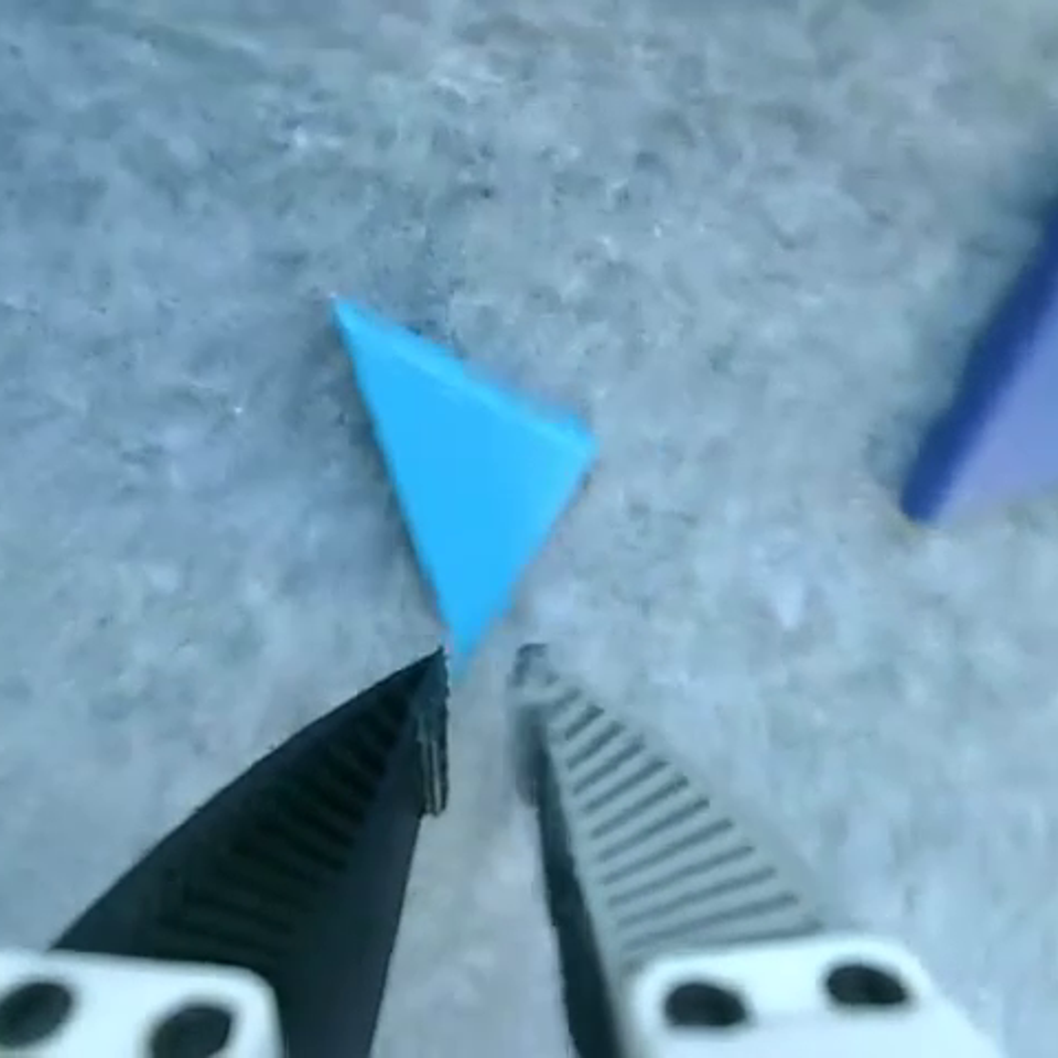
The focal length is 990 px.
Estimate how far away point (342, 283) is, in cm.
11.9
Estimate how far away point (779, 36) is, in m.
0.108
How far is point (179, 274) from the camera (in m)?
0.119
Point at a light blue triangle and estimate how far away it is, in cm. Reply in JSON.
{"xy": [466, 468], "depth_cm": 12.0}
